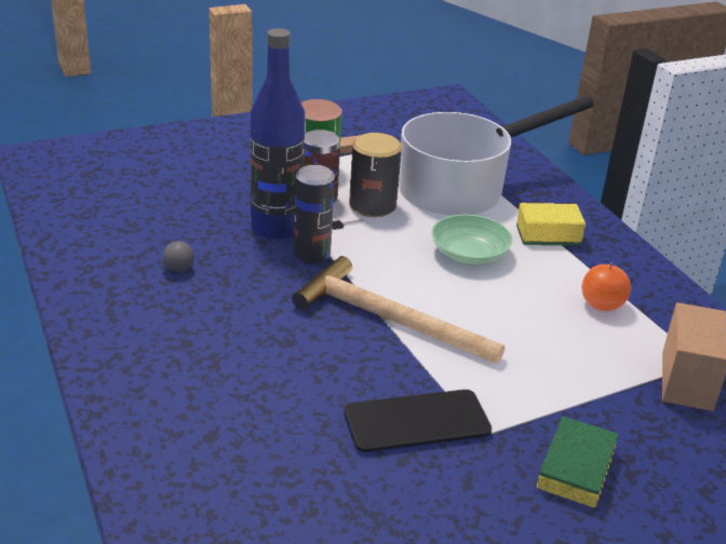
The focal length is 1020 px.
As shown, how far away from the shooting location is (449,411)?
1.19 metres

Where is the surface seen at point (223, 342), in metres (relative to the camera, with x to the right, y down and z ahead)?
(-0.177, 0.090, 1.293)

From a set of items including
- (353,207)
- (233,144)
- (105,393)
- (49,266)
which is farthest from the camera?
(233,144)

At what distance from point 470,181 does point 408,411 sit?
47.9 centimetres

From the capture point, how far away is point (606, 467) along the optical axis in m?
1.11

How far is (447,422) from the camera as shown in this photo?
3.866 feet

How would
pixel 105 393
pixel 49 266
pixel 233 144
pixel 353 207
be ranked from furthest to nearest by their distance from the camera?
1. pixel 233 144
2. pixel 353 207
3. pixel 49 266
4. pixel 105 393

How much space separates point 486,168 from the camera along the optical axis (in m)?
1.55

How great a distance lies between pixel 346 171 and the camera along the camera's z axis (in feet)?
5.51

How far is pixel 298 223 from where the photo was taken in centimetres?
141.7

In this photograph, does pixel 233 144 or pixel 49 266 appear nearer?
pixel 49 266

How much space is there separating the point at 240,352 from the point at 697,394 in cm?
55.5

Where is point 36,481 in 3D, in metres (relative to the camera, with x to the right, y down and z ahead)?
(-0.738, 0.475, 2.296)

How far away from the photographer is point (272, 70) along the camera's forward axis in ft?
4.51

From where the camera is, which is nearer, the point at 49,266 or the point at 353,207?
the point at 49,266

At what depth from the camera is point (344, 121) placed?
1.84 metres

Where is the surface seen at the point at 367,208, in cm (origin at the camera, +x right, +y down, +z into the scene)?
(0.7, -9.6, 155.1)

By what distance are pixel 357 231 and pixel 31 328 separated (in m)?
1.53

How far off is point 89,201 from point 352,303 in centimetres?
47.6

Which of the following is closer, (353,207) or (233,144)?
(353,207)

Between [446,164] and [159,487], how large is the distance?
2.247 ft

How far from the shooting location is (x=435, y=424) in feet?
3.85

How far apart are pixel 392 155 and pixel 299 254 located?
0.21 meters
